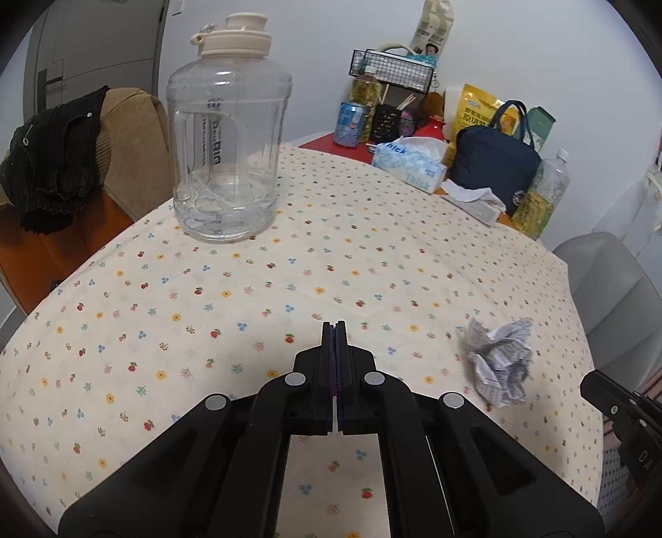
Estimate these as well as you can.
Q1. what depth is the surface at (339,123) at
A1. about 55.3 centimetres

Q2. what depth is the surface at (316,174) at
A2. about 41.0 centimetres

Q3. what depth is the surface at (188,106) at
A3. about 15.3 centimetres

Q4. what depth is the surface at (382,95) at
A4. about 64.7 centimetres

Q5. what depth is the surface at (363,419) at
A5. about 6.6 centimetres

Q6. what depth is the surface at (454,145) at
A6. about 60.2 centimetres

